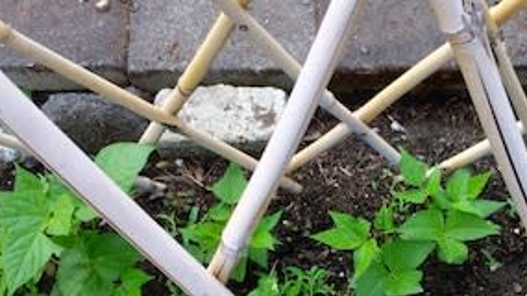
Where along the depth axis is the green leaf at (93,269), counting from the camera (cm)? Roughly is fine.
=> 147
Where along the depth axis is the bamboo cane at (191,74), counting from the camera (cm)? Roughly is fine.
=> 138
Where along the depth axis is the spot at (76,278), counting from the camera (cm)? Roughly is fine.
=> 146
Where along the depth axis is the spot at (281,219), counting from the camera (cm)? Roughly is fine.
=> 158
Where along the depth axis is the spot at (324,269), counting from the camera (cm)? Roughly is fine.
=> 155
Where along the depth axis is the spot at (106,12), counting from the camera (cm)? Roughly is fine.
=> 170
